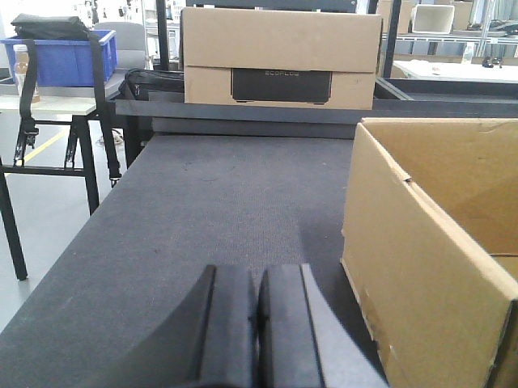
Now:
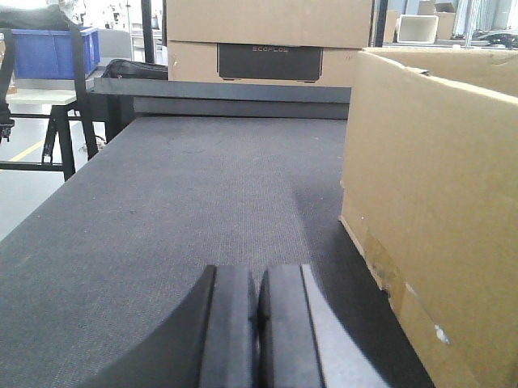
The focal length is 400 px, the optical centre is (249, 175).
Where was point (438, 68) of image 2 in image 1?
[430, 135]
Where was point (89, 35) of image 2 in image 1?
[107, 44]
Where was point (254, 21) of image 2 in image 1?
[267, 47]
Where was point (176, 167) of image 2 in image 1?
[193, 198]
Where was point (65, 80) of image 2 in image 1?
[85, 87]
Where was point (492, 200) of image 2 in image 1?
[449, 318]
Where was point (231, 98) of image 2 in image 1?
[244, 119]
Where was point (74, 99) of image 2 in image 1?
[94, 108]
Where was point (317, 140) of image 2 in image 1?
[324, 165]
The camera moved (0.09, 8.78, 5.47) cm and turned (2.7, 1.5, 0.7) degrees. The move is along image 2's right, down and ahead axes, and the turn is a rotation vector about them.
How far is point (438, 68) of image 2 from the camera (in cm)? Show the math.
Same point in image 1: (430, 135)
Lens distortion: small
Without the rotation = (430, 135) rotated by (-2.7, -1.5, -0.7) degrees = (417, 152)
Disparity in y = 152 - 68 = 84 px
Pixels from centre = 152 - 175 = -23 px
Depth = (focal length · move down - pixels from centre · move ahead) / disparity = (400 · 8.78 - (-23) · 5.47) / 84 = (3512 - (-125.81)) / 84 = 3637.81 / 84 = 43.3 cm
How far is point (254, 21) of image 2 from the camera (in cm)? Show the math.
Same point in image 1: (267, 47)
Lens distortion: small
Without the rotation = (267, 47) rotated by (-2.7, -1.5, -0.7) degrees = (255, 67)
Disparity in y = 67 - 21 = 46 px
Pixels from centre = 67 - 175 = -108 px
Depth = (focal length · move down - pixels from centre · move ahead) / disparity = (400 · 8.78 - (-108) · 5.47) / 46 = (3512 - (-590.76)) / 46 = 4102.76 / 46 = 89.2 cm
